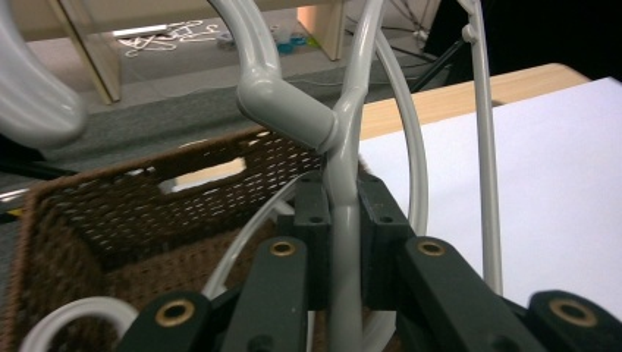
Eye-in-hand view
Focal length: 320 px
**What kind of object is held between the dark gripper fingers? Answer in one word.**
Tube

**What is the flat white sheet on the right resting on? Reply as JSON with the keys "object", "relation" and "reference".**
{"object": "white sheet", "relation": "on", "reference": "wooden surface"}

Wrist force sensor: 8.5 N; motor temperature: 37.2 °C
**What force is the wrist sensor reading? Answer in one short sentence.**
The wrist sensor is reading a force of 8.5 N.

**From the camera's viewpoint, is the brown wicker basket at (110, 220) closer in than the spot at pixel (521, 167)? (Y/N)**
Y

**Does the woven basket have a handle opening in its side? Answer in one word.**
Yes

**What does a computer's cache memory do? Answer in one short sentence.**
It keeps recently or often used data close to the processor so it can be reached faster.

